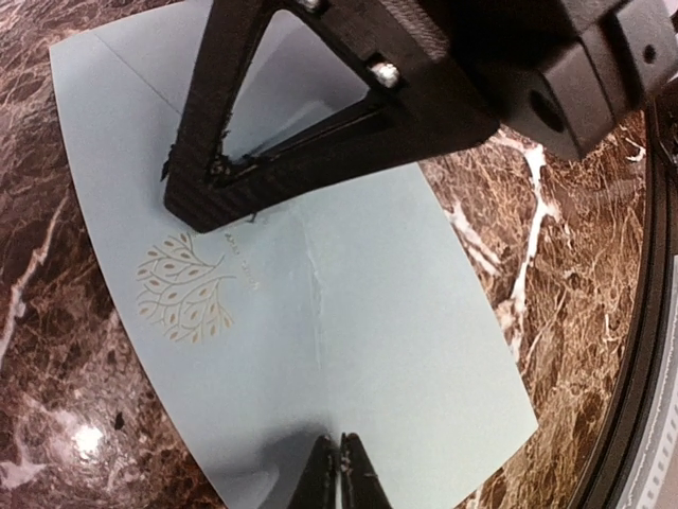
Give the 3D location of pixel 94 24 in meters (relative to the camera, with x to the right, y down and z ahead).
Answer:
(-0.094, -0.092, 0.104)

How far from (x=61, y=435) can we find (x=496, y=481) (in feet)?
0.493

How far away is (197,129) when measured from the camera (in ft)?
0.245

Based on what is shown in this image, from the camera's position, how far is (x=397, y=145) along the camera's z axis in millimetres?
72

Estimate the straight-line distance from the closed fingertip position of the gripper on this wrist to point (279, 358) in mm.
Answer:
31

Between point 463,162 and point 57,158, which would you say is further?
point 463,162

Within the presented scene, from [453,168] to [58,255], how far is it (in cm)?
14.2

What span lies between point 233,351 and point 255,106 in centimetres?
7.9

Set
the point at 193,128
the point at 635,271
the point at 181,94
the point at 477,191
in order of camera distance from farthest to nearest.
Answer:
1. the point at 635,271
2. the point at 477,191
3. the point at 181,94
4. the point at 193,128

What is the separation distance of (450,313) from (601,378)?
0.107 metres

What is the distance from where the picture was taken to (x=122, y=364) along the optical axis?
0.284 feet

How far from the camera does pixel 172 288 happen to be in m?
0.094

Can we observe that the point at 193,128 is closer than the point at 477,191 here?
Yes

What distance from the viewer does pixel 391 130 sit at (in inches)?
2.75

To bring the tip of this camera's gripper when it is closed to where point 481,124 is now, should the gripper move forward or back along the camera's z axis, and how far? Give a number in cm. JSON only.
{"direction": "back", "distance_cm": 2.8}

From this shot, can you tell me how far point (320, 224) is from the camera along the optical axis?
0.112 m

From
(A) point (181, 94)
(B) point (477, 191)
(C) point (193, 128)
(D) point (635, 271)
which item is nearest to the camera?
(C) point (193, 128)

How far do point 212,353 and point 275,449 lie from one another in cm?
3.3

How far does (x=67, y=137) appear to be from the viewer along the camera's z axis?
0.304ft

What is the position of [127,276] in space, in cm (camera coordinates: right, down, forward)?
(-5.7, 0.6, 9.1)

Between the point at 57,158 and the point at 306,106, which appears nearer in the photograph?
the point at 57,158

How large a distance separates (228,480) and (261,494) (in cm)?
1.0

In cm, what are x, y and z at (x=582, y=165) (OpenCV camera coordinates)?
(14.6, -5.2, 17.2)

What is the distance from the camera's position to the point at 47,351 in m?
0.080

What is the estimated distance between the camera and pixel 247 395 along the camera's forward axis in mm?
94

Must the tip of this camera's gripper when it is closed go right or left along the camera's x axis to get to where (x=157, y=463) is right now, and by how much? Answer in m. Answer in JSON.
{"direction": "left", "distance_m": 0.051}

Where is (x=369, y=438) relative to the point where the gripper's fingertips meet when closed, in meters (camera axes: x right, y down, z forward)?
(0.009, 0.002, 0.009)
